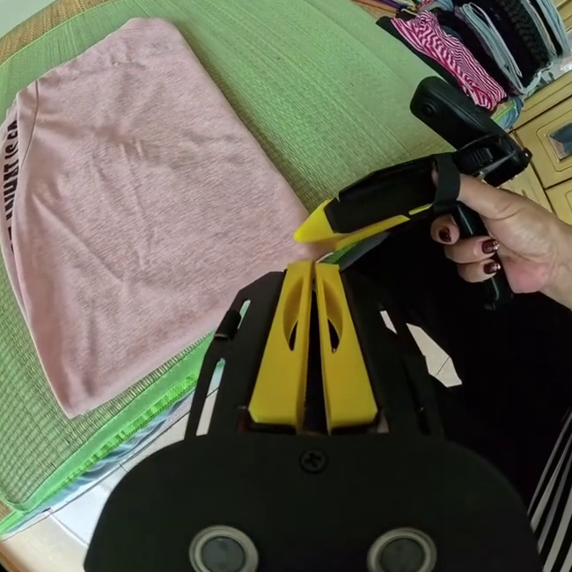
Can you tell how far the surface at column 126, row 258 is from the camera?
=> approx. 18.6 centimeters
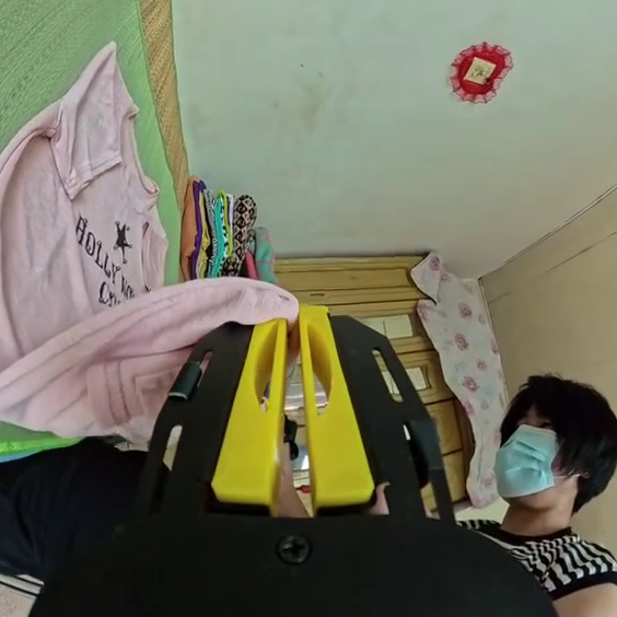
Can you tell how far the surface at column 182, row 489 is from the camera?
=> approx. 5.8 centimeters
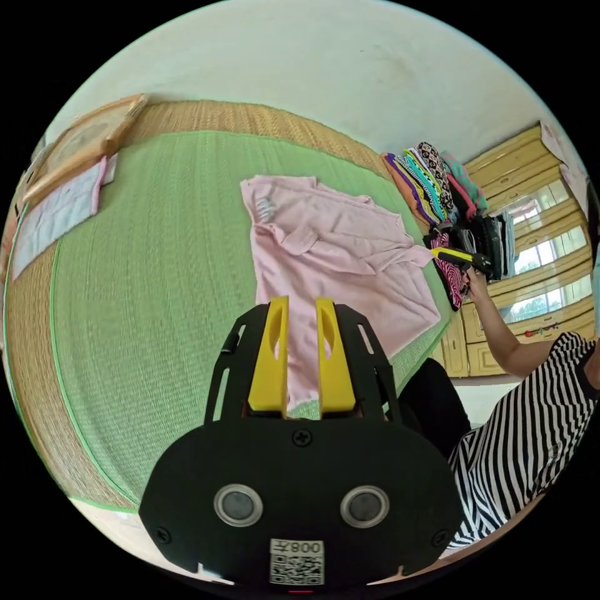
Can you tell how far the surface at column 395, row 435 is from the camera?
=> approx. 4.5 centimeters
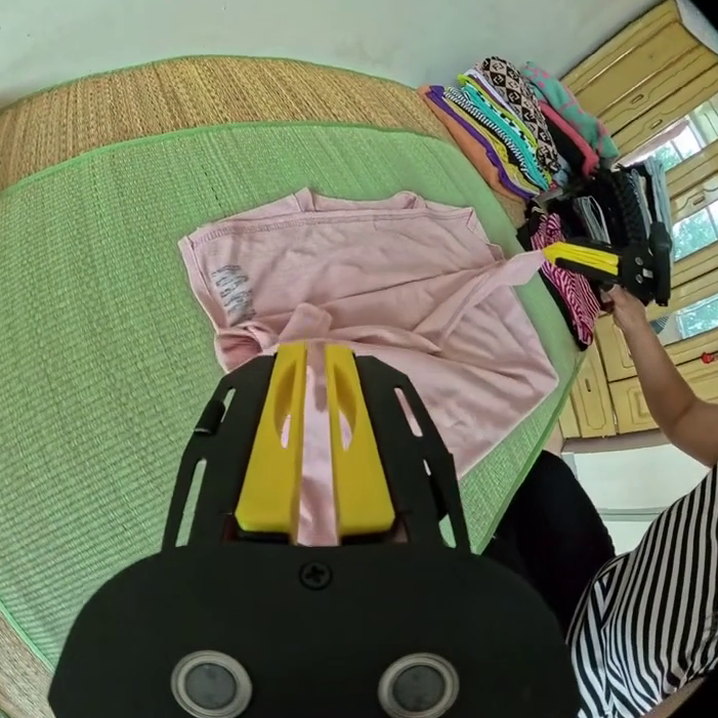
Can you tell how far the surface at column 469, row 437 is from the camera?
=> approx. 36.8 centimeters
